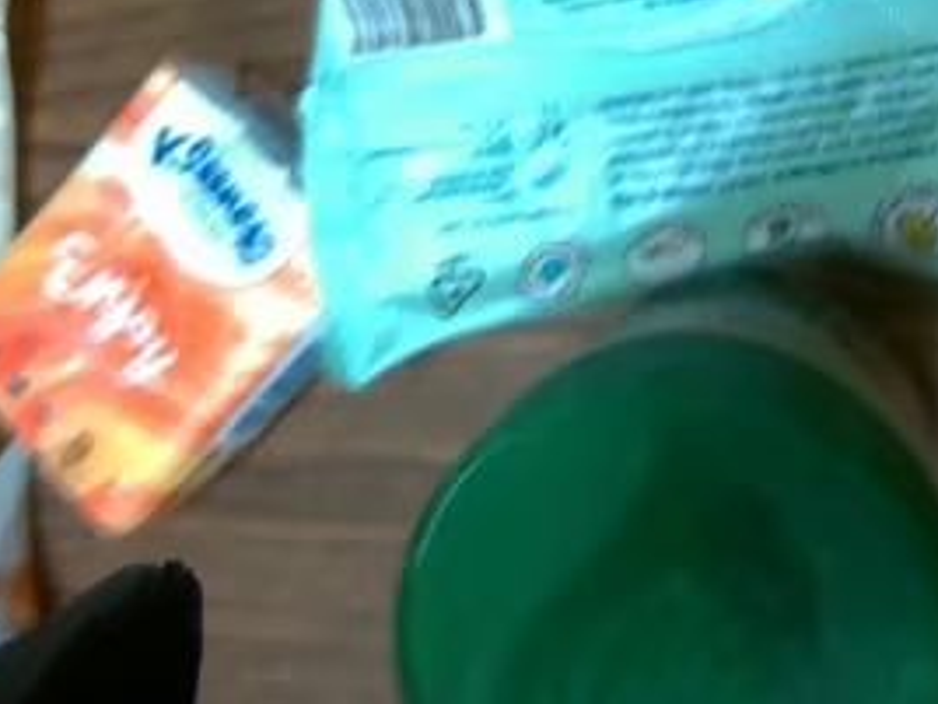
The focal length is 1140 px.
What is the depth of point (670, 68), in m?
0.179
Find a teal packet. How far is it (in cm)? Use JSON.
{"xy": [684, 64], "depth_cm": 17.9}
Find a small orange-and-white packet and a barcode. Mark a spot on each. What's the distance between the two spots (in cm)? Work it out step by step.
Small orange-and-white packet: pixel (131, 337), depth ≈ 20.4 cm
Barcode: pixel (411, 5), depth ≈ 18.6 cm
Gap in the image plane ≈ 7.8 cm
Depth gap = 20.4 − 18.6 = 1.8 cm
Straight-line distance = √(gap in the image plane² + depth gap²) = √(7.8² + 1.8²) = 8.0 cm
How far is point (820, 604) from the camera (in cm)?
10.3
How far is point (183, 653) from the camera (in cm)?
9.4
